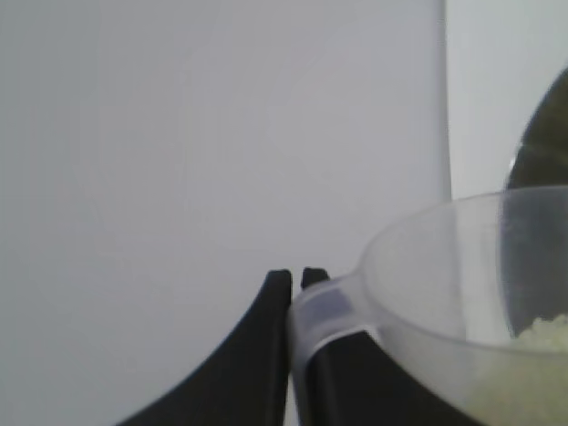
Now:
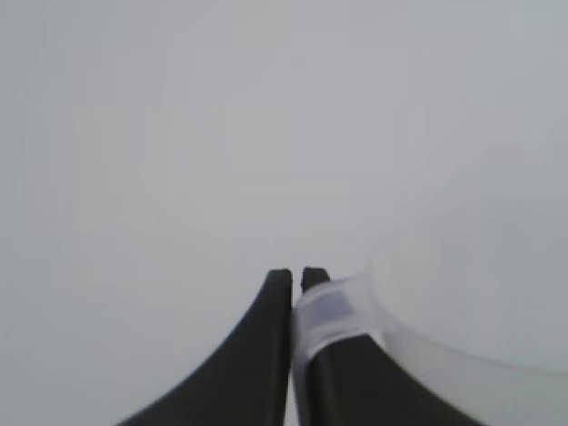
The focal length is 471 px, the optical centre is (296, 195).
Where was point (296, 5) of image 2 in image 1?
[195, 80]
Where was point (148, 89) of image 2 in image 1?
[41, 134]
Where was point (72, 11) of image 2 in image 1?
out of view
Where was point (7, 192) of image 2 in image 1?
out of view
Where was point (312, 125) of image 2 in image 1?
[202, 180]
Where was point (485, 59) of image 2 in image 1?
[347, 142]
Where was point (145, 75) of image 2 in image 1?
[40, 121]
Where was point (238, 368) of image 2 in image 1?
on the gripper
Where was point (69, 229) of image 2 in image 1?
out of view
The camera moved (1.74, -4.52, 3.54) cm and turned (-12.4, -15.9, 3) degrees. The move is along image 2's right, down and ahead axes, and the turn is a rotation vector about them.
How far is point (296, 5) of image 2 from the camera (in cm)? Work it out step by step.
Match in image 1: (195, 80)
Lens distortion: small
With the camera's turn undone = (195, 80) rotated by (12.4, 15.9, -3) degrees = (316, -30)
Shift in y = -30 - 5 = -35 px
Pixels from centre = -30 - 195 = -225 px
Depth = (focal length * move down - pixels from centre * move ahead) / shift = (471 * (-4.52) - (-225) * 3.54) / (-35) = (-2128.92 - (-796.5)) / (-35) = -1332.42 / (-35) = 38.1 cm
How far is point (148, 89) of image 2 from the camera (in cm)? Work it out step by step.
Match in image 1: (41, 134)
Lens distortion: small
With the camera's turn undone = (41, 134) rotated by (12.4, 15.9, -3) degrees = (179, 47)
Shift in y = 47 - 89 = -42 px
Pixels from centre = 47 - 195 = -148 px
Depth = (focal length * move down - pixels from centre * move ahead) / shift = (471 * (-4.52) - (-148) * 3.54) / (-42) = (-2128.92 - (-523.92)) / (-42) = -1605 / (-42) = 38.2 cm
